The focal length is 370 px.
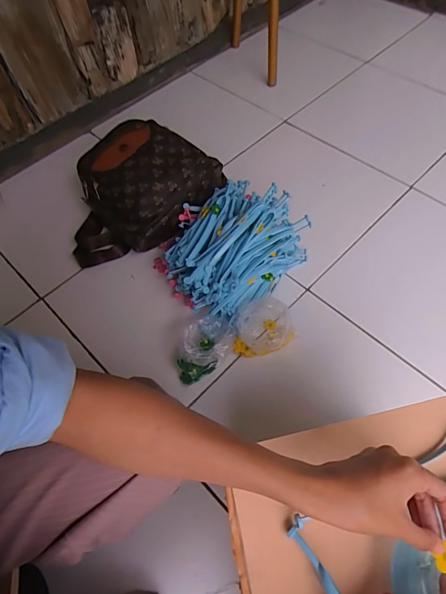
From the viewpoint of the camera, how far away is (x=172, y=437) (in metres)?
0.278

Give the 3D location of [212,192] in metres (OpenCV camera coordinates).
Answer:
(-0.021, -0.215, 0.760)

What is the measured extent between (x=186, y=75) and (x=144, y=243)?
2.136 ft

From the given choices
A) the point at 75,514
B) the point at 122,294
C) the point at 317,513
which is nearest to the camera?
the point at 317,513

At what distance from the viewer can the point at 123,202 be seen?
28.54 inches

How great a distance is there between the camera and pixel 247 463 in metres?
0.276

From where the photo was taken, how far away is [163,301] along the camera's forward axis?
79.1cm

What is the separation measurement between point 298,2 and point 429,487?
1.528 m

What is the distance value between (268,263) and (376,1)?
3.712ft

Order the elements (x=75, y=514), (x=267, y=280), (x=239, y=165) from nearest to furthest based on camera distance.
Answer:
(x=75, y=514) → (x=267, y=280) → (x=239, y=165)

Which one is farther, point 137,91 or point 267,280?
point 137,91

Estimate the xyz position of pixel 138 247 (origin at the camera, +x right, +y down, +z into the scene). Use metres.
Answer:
(-0.171, -0.101, 0.746)

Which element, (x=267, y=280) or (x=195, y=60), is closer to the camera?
(x=267, y=280)

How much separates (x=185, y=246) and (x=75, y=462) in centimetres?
43.8

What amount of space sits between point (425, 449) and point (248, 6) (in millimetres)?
1340

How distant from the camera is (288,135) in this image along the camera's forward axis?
998 millimetres

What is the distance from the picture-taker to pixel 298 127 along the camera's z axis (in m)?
1.011

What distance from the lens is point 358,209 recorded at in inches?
33.30

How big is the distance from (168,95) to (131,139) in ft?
1.388

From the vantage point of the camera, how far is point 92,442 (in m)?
0.277

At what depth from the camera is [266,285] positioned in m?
0.703

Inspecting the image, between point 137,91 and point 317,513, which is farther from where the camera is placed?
point 137,91

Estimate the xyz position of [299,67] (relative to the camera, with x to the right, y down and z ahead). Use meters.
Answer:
(0.221, -0.661, 1.064)
